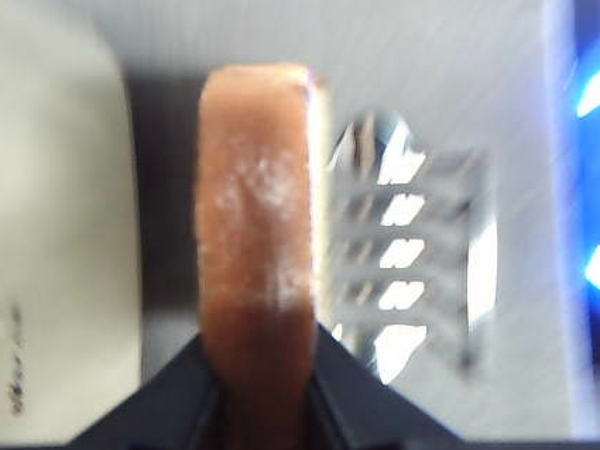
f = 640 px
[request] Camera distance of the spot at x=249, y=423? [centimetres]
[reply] 9.8 cm from the camera.
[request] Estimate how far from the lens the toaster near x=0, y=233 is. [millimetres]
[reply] The depth is 182 mm.
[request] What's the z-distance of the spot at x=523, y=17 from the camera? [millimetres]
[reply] Maybe 274 mm.
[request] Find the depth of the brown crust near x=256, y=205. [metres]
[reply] Its depth is about 0.091 m.
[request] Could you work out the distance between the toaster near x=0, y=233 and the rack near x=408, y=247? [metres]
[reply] Around 0.173 m.
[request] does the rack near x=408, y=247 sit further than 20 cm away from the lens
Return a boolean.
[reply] True
